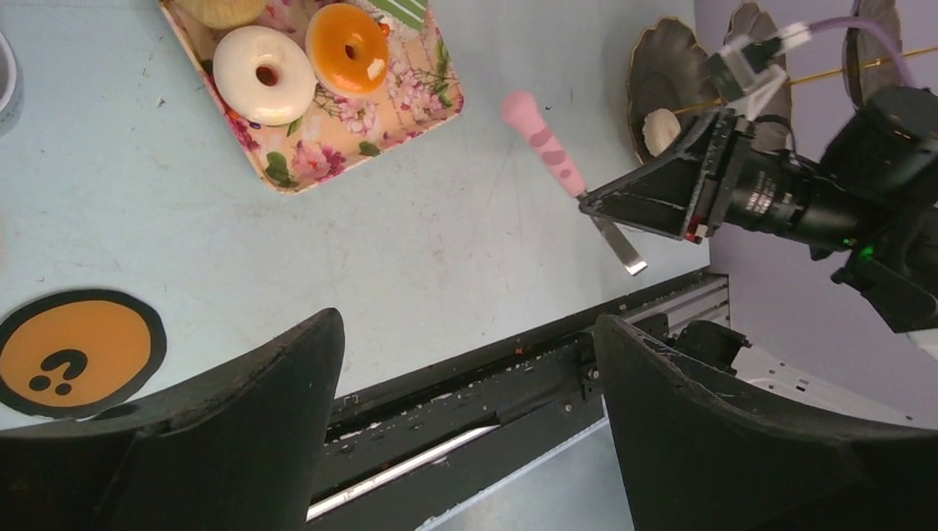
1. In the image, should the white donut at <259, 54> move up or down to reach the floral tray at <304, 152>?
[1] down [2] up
1
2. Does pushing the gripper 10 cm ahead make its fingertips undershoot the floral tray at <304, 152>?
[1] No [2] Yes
2
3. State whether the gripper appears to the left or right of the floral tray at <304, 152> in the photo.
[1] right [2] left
1
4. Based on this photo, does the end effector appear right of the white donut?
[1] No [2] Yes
2
